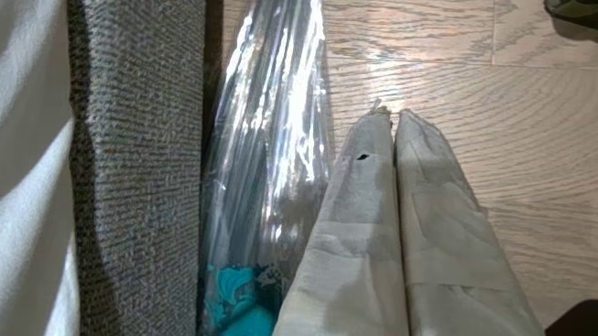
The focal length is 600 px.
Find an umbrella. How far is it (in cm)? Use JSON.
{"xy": [266, 162], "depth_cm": 52.4}
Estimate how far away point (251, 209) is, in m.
0.51
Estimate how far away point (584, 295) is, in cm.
58.0
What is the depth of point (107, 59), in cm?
28.3
